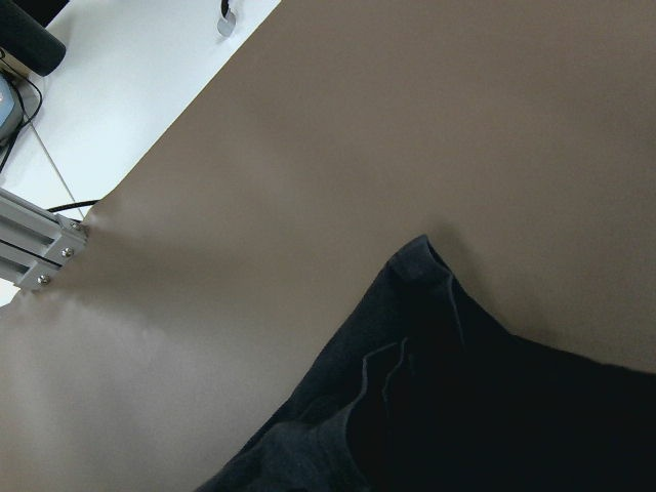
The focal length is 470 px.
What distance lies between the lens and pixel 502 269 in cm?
25.3

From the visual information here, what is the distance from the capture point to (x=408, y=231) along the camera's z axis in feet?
0.947

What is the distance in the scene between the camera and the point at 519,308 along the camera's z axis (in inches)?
9.49

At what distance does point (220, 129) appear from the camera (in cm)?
41.6

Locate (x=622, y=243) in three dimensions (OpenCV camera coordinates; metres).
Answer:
(0.143, -0.001, 0.231)

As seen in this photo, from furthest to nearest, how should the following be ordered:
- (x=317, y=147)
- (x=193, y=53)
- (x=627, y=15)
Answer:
(x=193, y=53), (x=317, y=147), (x=627, y=15)

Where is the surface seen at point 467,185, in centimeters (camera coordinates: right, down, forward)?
(8.3, -3.6, 28.3)

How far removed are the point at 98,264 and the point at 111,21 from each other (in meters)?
0.597

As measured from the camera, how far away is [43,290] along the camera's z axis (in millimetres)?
438

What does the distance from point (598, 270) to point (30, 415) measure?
0.422 metres

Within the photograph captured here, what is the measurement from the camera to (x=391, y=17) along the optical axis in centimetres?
37.3

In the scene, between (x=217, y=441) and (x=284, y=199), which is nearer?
(x=217, y=441)

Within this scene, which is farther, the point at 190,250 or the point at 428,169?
the point at 190,250

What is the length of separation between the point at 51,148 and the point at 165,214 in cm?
45.2

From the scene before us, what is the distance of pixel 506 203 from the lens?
26.7 cm

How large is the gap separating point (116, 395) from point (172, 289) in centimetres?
8.5

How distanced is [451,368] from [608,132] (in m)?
0.153

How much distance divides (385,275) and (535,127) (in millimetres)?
123

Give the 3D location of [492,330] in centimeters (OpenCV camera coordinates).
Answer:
(8.2, 4.3, 23.9)

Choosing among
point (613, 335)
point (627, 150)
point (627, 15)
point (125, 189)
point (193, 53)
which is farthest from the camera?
point (193, 53)

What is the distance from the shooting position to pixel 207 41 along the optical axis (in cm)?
64.6

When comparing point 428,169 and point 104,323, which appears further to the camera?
point 104,323

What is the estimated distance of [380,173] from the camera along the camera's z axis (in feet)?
1.038
